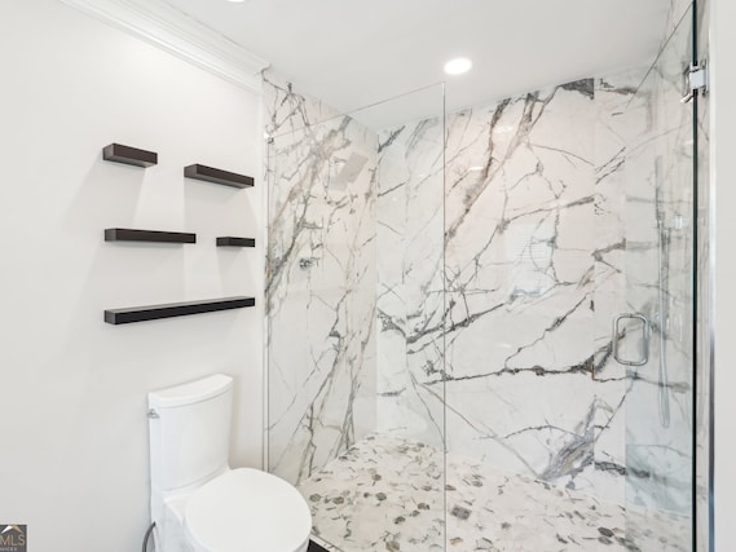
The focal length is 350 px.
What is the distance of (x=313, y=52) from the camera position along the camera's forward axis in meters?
1.85

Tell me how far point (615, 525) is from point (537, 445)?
20.5 inches

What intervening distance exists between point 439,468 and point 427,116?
5.96ft

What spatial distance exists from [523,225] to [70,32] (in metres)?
2.47

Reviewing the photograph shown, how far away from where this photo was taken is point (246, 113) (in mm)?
1908

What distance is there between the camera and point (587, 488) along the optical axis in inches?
86.1

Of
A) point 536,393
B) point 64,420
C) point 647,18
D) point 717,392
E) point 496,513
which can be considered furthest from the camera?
point 536,393

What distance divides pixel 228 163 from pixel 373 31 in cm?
97

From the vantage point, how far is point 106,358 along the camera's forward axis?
135 centimetres

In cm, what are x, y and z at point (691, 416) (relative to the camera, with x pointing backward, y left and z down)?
(-108, -97, 42)

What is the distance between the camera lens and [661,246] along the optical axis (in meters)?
1.41

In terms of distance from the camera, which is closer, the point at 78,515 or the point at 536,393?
the point at 78,515

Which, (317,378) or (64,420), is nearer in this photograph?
(64,420)

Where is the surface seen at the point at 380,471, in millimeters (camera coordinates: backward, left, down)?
(-2085, -73, 1168)

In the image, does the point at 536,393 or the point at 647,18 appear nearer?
the point at 647,18

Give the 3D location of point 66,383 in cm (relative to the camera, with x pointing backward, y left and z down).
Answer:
(-125, 111, 39)

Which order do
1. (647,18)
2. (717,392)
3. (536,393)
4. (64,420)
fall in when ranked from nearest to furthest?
(717,392) < (64,420) < (647,18) < (536,393)

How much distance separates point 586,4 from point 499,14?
1.16 ft

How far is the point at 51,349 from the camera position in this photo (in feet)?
3.97

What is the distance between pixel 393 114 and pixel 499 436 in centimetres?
221

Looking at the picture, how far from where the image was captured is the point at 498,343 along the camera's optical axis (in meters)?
2.44

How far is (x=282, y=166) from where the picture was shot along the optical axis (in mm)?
2073

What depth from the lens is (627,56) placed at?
1.94 metres
